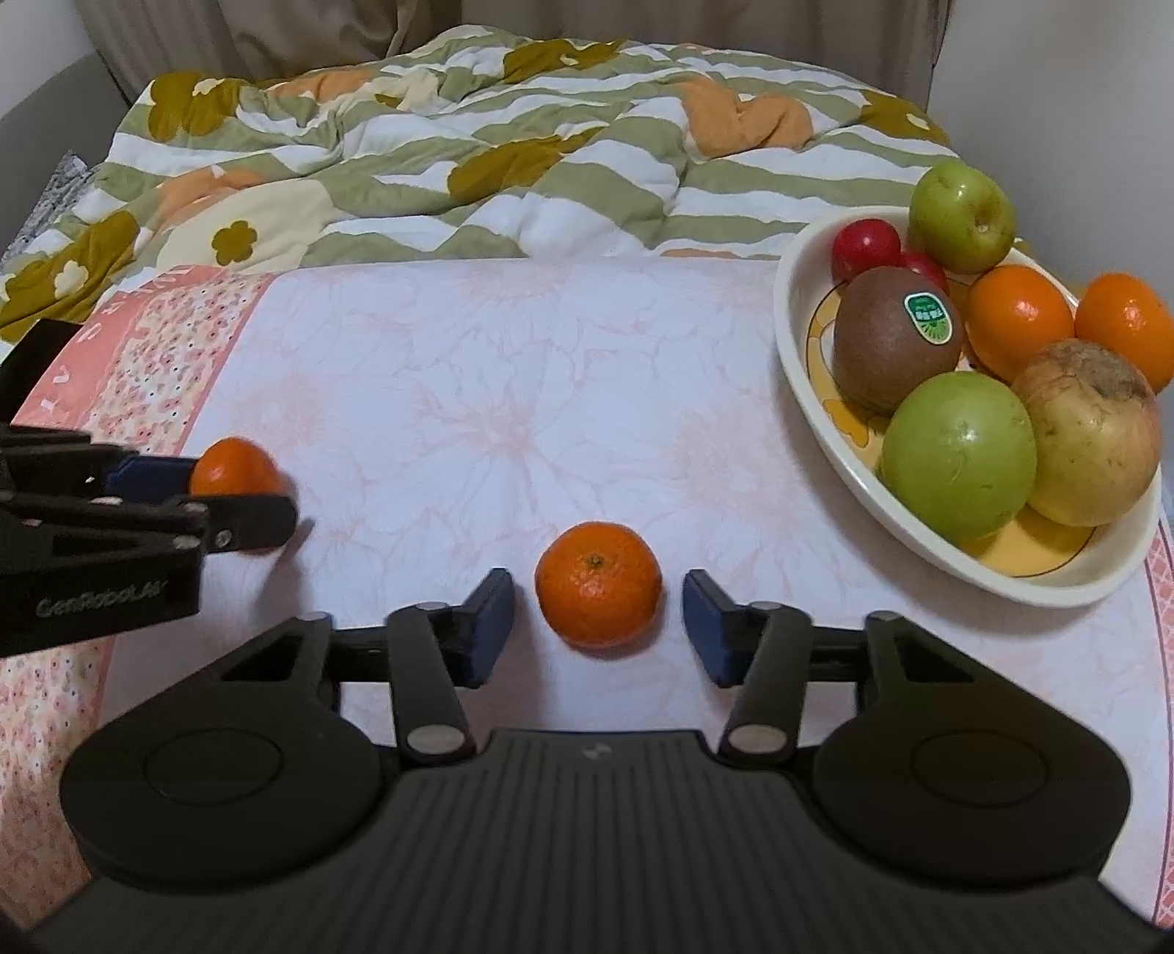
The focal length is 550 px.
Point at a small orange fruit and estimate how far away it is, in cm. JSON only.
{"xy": [596, 581], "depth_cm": 12.8}
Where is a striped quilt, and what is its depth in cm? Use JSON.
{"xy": [478, 144], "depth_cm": 64.7}
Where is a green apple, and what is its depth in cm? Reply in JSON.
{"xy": [960, 213], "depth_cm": 18.1}
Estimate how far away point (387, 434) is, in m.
0.202
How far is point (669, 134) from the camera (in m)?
0.599
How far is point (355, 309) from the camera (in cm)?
24.1
